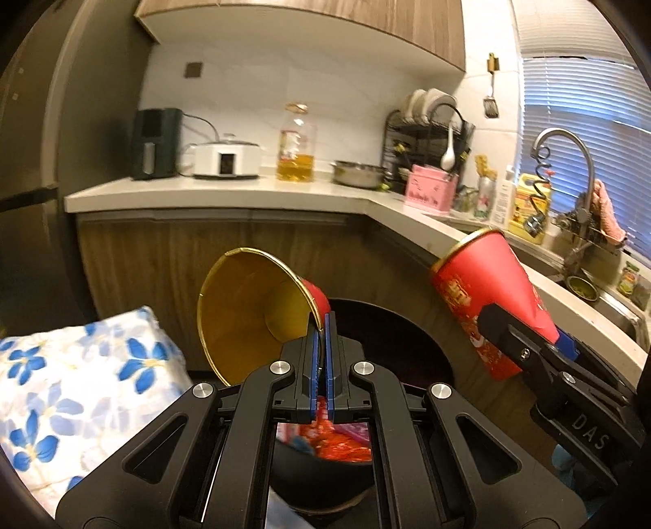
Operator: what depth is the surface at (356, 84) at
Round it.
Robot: Approximately 106 cm.
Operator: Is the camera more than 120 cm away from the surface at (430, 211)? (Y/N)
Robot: N.
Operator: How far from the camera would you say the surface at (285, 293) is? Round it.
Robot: It's 17 cm away.
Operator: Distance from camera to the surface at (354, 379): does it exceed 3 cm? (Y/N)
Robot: Y.
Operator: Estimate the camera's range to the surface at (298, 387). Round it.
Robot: Close to 7 cm.
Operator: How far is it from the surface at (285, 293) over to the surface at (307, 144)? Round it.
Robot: Straight line: 93 cm.
